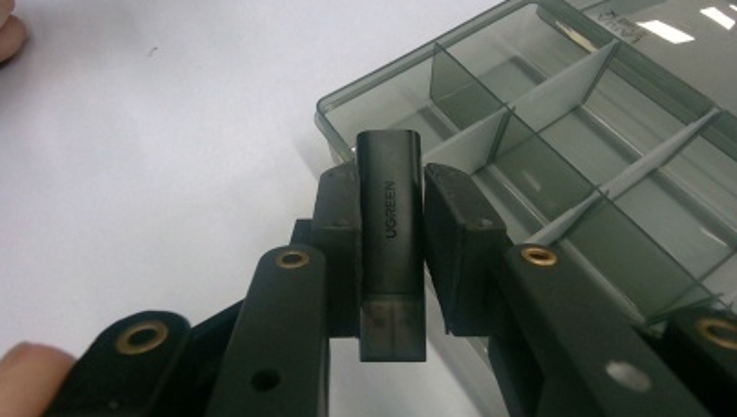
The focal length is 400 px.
In this photo, of pixel (502, 6) and pixel (505, 299), the one closer to the camera is pixel (505, 299).
Seen from the camera, pixel (185, 310) lies at a depth of 17cm.
In camera coordinates, pixel (383, 169) has a depth of 11cm.
Looking through the camera, pixel (52, 75) is about 25cm away.
Going straight from pixel (52, 75) to pixel (502, 6) covers 27cm.
Checking pixel (86, 258) against pixel (344, 350), the farther from the camera turns out to be pixel (86, 258).
The direct distance between pixel (86, 258) and pixel (344, 350) works out to 13cm.
In the real scene, pixel (185, 310) and pixel (383, 169) are separated by 12cm, point to point.
